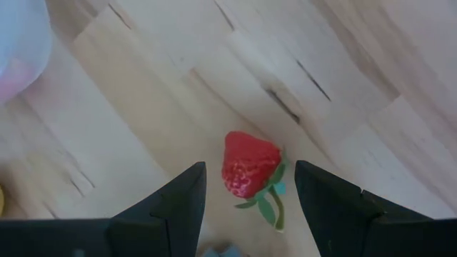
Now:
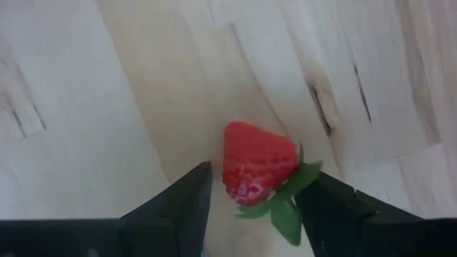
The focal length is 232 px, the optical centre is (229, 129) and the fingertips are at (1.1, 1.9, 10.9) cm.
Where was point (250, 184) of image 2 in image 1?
[242, 178]
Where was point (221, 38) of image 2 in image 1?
[188, 81]
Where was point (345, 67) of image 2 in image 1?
[290, 66]
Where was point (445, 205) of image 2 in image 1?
[430, 147]
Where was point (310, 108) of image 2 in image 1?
[276, 108]
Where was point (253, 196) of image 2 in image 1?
[245, 188]
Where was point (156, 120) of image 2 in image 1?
[161, 152]
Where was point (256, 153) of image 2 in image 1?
[245, 153]
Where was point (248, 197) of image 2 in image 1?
[241, 189]
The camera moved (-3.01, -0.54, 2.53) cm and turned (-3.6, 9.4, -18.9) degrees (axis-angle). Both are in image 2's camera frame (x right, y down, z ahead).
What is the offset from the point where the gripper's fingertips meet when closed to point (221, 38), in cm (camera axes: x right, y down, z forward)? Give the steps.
Same point in image 1: (188, 81)
Lens distortion: small
Without the rotation = (188, 81) rotated by (3.6, -9.4, 18.9) degrees = (168, 46)
Shift in x = 168 - 221 = -53 px
Pixels from centre = 168 - 229 = -61 px
Depth = (focal length * move right - pixels from centre * move ahead) / shift = (232 * (-3.01) - (-61) * 2.53) / (-53) = (-698.32 - (-154.33)) / (-53) = -543.99 / (-53) = 10.3 cm
Right of the camera = (x - centre x) * depth / focal length = (221 - 229) * 10.3 / 232 = -0.4 cm
Down from the camera = (y - centre y) * depth / focal length = (38 - 129) * 10.3 / 232 = -4.0 cm
From the fingertips = (right, down, depth) - fingertips = (-0.4, -4.0, 10.3) - (1.1, 1.9, 10.9) = (-1.5, -5.9, -0.6) cm
Would closing now pinch that exact spot? no
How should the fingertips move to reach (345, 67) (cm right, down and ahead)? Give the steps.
Same point in image 1: (290, 66)
Lens distortion: small
Without the rotation = (290, 66) rotated by (3.6, -9.4, 18.9) degrees = (271, 70)
Shift in x = 271 - 345 = -74 px
Pixels from centre = 271 - 229 = 42 px
Depth = (focal length * move right - pixels from centre * move ahead) / shift = (232 * (-3.01) - 42 * 2.53) / (-74) = (-698.32 - 106.26) / (-74) = -804.58 / (-74) = 10.9 cm
Right of the camera = (x - centre x) * depth / focal length = (345 - 229) * 10.9 / 232 = 5.5 cm
Down from the camera = (y - centre y) * depth / focal length = (67 - 129) * 10.9 / 232 = -2.9 cm
From the fingertips = (right, down, depth) - fingertips = (5.5, -2.9, 10.9) - (1.1, 1.9, 10.9) = (4.4, -4.8, 0.0) cm
Would closing now pinch that exact spot? no
